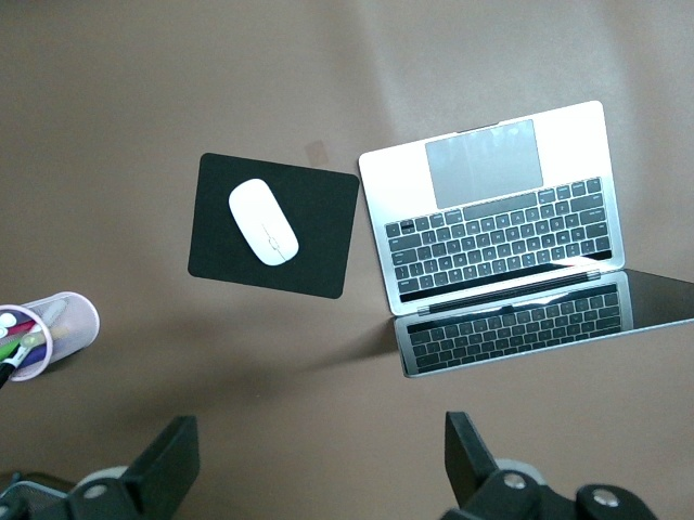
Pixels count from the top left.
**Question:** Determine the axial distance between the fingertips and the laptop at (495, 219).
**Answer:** roughly 0.369 m

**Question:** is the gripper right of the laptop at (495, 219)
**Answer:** no

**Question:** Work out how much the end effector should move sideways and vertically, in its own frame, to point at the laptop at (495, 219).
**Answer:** right 0.190 m / up 0.087 m

